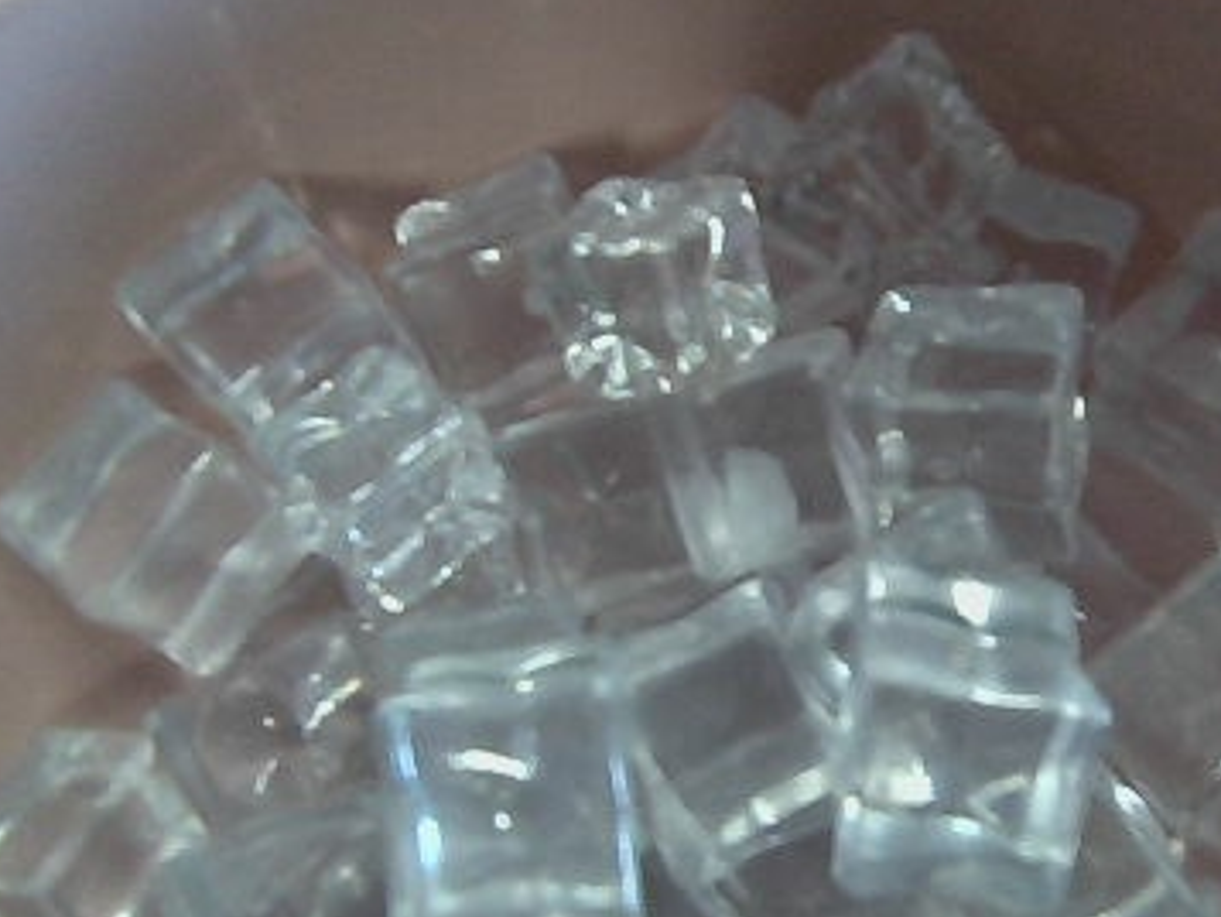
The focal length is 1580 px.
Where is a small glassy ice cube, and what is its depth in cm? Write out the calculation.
Position in the image: (141, 518)
Opposite edges: (48, 452), (262, 612)
Size in pixels = √((262 − 48)² + (612 − 452)²) = 267 px
Actual size ≈ 2.8 cm
Depth = focal length × actual size ÷ size in pixels = 1580 × 2.8 ÷ 267 = 16.6 cm
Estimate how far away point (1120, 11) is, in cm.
14.5
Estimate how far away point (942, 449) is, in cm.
16.6
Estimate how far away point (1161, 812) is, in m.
0.174
